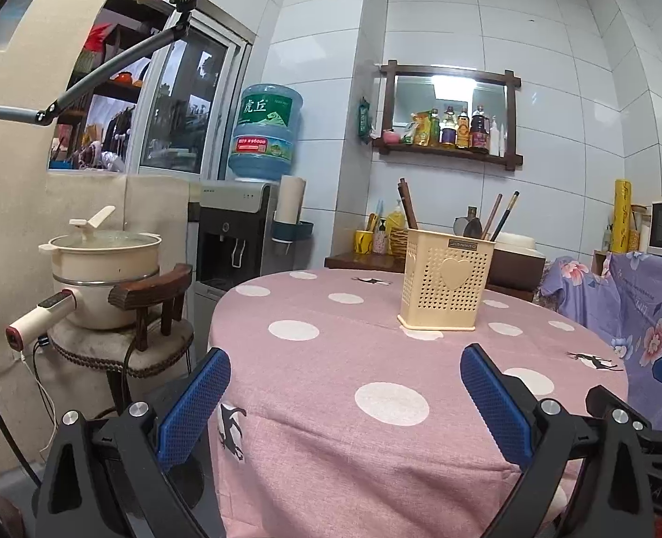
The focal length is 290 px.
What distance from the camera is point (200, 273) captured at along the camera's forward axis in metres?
1.096

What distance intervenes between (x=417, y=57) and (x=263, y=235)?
132.1 centimetres

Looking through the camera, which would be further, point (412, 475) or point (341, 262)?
point (341, 262)

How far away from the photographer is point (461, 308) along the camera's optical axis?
1.424ft

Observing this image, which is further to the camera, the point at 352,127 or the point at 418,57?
the point at 418,57

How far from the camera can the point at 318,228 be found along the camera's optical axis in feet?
3.859

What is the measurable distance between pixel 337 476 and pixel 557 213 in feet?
4.992

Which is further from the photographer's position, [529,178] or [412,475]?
[529,178]

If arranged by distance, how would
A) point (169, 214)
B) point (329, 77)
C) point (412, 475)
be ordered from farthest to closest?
point (329, 77)
point (169, 214)
point (412, 475)

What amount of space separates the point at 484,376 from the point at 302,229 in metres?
0.988

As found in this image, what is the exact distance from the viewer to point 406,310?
1.461ft

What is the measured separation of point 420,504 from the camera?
0.477ft

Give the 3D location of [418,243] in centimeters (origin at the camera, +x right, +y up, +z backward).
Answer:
(13.0, 3.7, -41.2)

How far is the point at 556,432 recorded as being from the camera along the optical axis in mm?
48

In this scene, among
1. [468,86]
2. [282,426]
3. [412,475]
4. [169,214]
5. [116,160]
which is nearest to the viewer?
[412,475]

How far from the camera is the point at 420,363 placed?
323 mm

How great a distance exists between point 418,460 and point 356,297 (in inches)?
16.82

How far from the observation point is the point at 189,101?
3.159 ft

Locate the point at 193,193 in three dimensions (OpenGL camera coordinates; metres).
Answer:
(-0.557, 0.299, -1.035)

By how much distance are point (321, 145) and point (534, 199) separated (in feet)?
3.508

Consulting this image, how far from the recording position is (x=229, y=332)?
35.4 centimetres

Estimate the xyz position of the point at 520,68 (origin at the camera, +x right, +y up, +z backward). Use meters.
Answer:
(1.018, 1.104, -1.021)

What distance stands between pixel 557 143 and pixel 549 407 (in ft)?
5.313
